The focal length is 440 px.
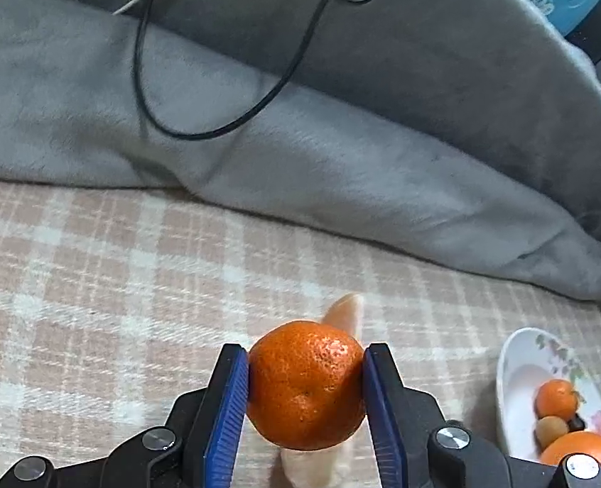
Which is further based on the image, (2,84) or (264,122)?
(264,122)

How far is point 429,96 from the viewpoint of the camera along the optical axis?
0.283 meters

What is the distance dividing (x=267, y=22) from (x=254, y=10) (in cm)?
1.1

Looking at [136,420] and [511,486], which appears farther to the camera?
[136,420]

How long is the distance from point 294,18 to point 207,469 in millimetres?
227

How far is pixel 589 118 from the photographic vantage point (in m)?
0.321

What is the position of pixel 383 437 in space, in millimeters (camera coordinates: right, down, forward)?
(18, 42, 87)

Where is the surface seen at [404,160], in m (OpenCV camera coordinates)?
(0.069, -0.055, 0.282)

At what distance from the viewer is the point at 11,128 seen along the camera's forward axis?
16.8cm

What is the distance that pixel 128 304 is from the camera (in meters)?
0.182

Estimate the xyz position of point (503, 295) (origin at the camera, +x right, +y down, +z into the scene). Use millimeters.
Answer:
(191, 49, 379)

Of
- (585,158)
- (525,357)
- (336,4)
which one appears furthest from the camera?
(585,158)

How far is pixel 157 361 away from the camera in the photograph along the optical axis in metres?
0.174

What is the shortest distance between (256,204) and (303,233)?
4.1cm

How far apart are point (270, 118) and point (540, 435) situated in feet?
0.938

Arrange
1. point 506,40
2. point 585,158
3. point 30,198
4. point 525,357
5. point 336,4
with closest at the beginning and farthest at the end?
point 30,198
point 336,4
point 506,40
point 525,357
point 585,158

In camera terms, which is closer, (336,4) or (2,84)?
(2,84)

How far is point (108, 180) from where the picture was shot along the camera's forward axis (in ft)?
0.685

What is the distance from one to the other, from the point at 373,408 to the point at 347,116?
0.195 m

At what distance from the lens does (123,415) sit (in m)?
0.152

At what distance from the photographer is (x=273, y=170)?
0.789ft

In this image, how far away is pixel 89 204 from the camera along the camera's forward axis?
0.200 meters

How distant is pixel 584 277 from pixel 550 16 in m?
0.425
